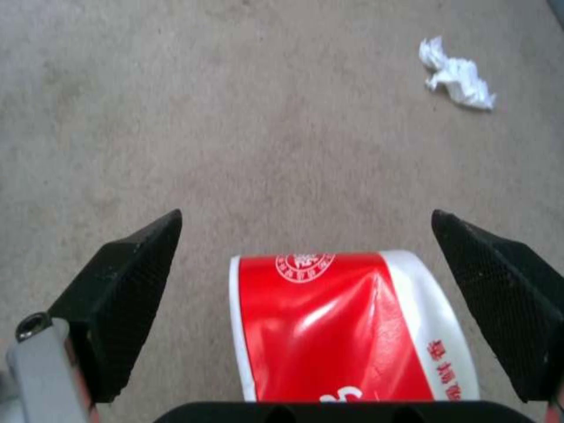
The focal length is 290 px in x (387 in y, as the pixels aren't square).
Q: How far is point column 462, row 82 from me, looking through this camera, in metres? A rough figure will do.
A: 0.36 m or so.
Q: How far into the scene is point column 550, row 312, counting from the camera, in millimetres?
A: Looks like 72 mm.
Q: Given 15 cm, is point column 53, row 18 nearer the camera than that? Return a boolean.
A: false
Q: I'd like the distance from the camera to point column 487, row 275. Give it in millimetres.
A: Around 91 mm.
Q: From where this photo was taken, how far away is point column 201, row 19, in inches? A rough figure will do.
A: 13 in from the camera.
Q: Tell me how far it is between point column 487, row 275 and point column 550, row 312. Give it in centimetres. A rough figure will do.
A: ~2 cm
